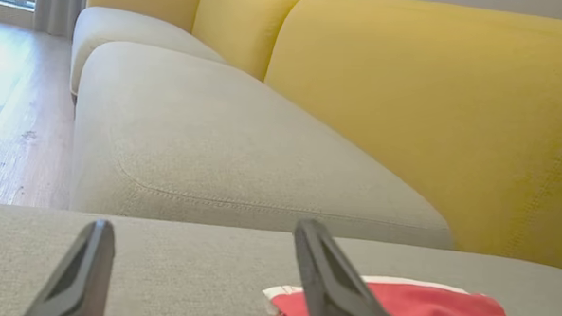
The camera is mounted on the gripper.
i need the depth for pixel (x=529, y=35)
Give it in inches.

Pixel (x=529, y=35) sits about 32.8 inches away.

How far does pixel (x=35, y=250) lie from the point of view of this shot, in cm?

Roughly 27.9 centimetres.

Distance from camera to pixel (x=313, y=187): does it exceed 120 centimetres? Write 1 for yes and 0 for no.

0

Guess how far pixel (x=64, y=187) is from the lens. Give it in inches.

About 45.0 inches.

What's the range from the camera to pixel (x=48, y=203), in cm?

Close to 104.2 centimetres.

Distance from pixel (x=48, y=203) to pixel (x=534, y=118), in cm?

I'd say 98.5 centimetres.

